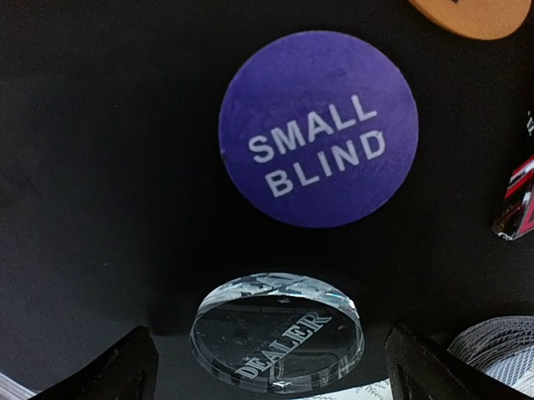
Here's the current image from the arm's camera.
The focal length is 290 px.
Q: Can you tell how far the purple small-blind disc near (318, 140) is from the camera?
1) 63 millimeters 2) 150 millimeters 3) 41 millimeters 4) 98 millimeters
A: 1
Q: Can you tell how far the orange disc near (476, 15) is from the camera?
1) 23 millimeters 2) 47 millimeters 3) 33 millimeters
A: 2
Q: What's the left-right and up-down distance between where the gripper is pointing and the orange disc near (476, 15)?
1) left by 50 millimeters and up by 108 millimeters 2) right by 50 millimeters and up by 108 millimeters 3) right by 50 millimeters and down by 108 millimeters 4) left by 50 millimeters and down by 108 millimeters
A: 2
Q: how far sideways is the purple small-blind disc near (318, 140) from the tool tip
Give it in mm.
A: right by 10 millimeters
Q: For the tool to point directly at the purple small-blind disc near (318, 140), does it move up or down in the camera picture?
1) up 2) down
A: 1
